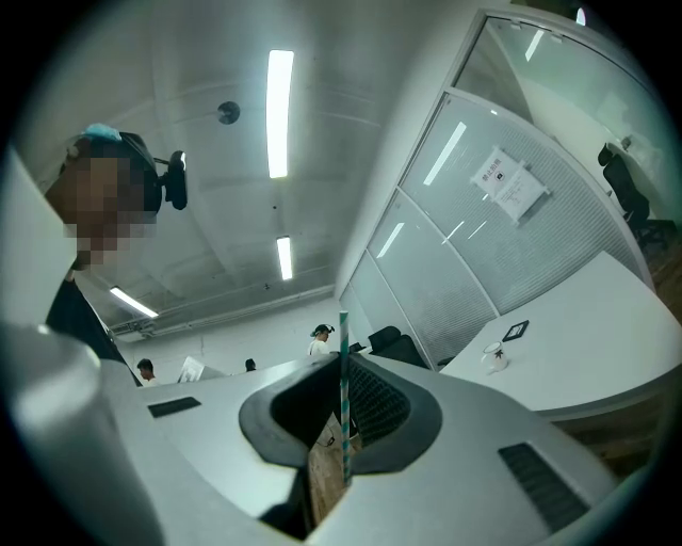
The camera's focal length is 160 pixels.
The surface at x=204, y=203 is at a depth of 213 cm.
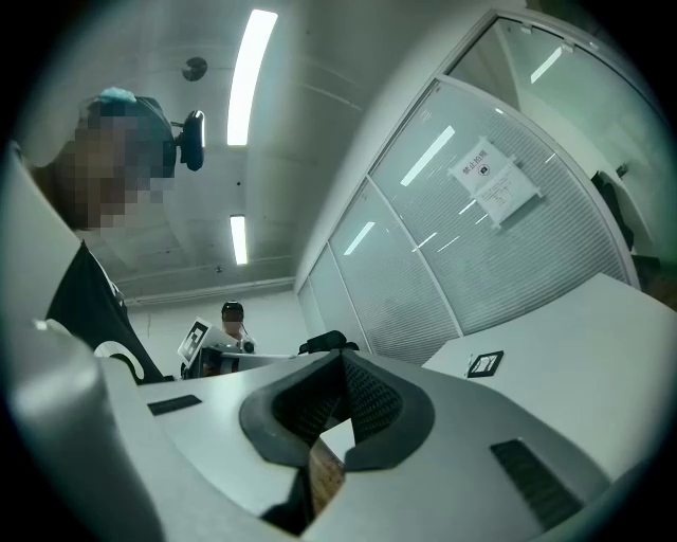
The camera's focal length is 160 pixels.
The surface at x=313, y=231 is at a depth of 270 cm.
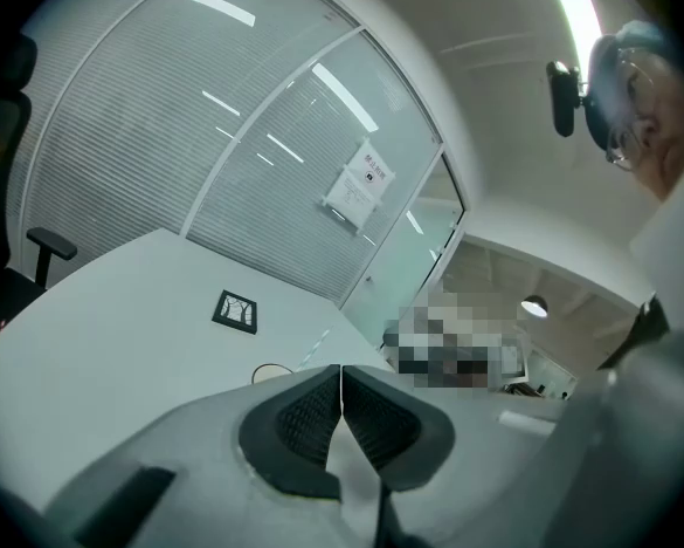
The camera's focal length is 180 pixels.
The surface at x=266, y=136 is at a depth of 69 cm.
